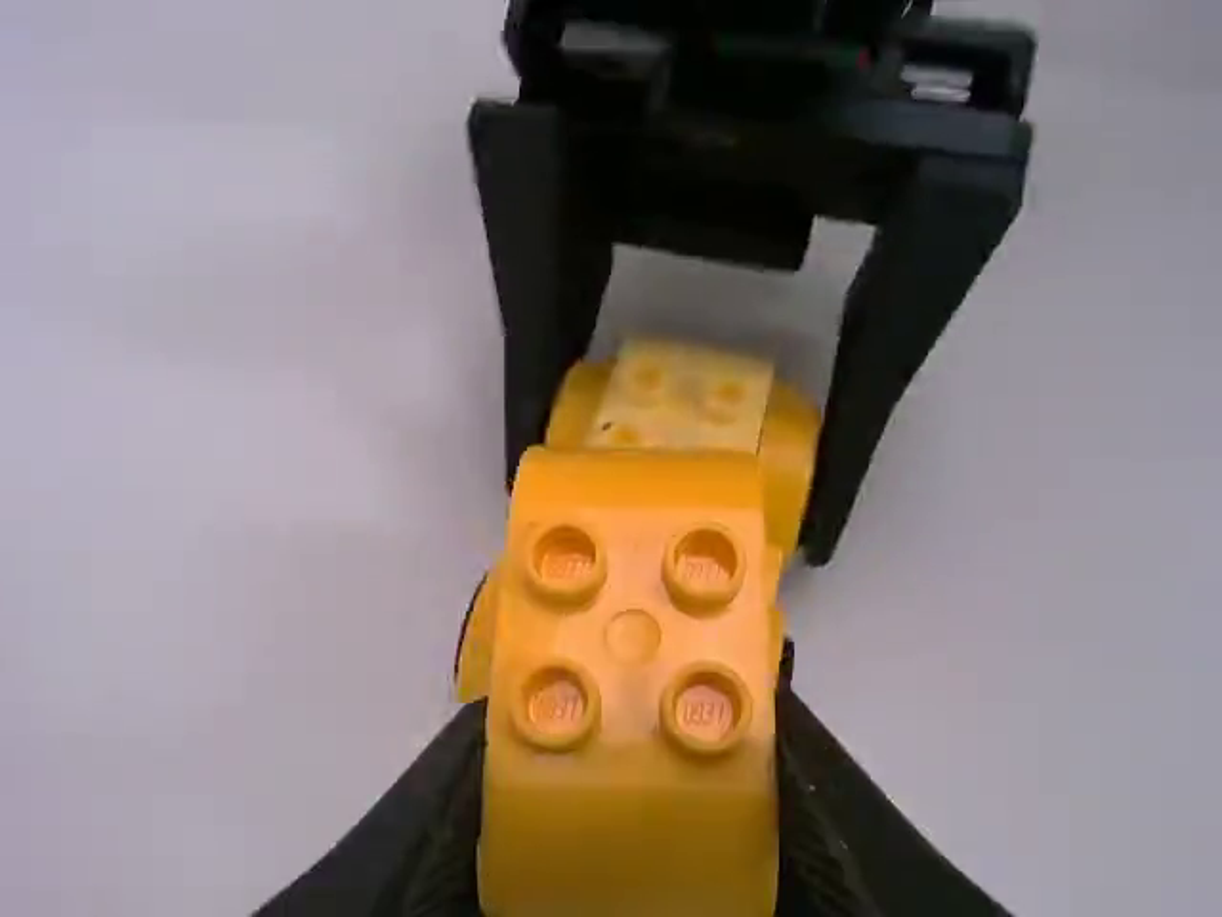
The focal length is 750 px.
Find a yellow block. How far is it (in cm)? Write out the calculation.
Position in the image: (631, 784)
Edges: (491, 681), (774, 687)
Apparent size = √((774 − 491)² + (687 − 681)²) = 283 px
Physical size ≈ 3.2 cm
Depth = focal length × physical size / apparent size = 750 × 3.2 / 283 = 8.5 cm
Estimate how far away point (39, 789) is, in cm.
14.7
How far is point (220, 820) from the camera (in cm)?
14.4
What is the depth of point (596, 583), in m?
0.087
